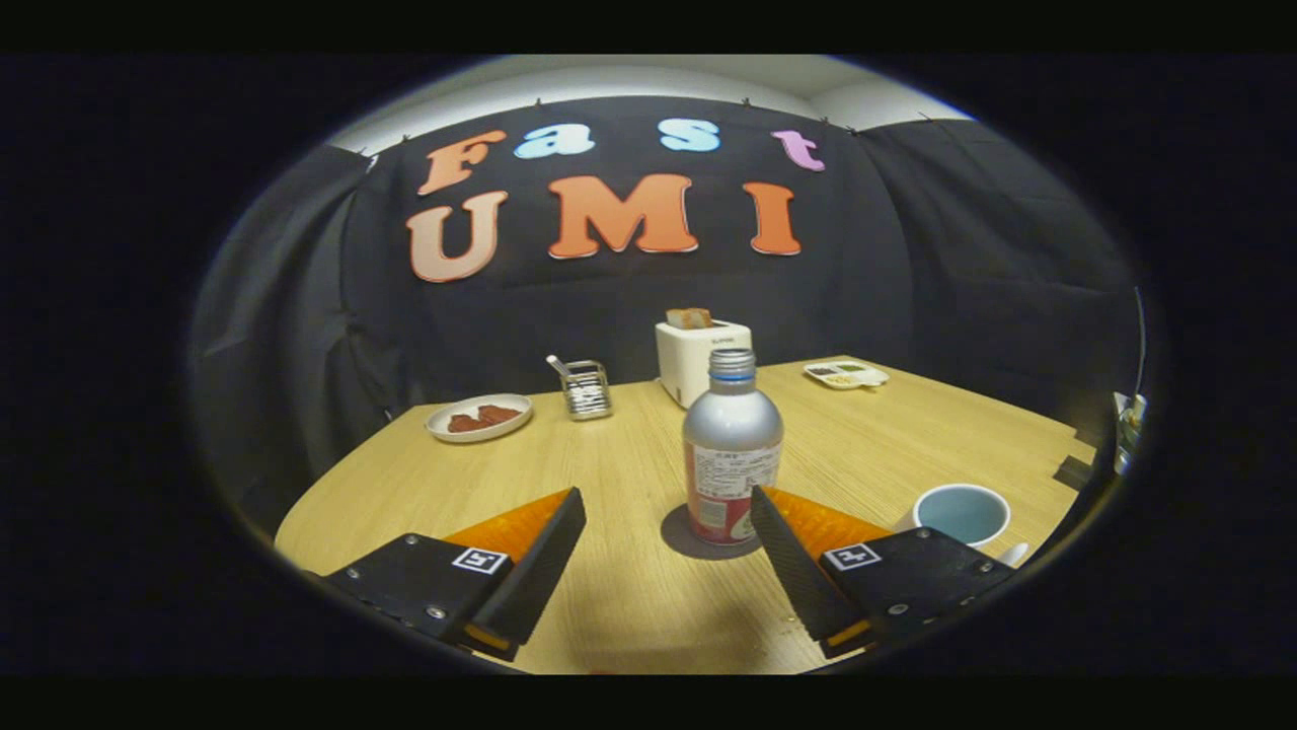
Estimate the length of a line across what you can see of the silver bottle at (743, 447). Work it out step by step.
True size ≈ 6.2 cm
Edges: (684, 447), (780, 447)
Size in the image = 780 − 684 = 96 px
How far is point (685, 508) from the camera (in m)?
0.276
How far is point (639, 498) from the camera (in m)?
0.298
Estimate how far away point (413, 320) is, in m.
0.631
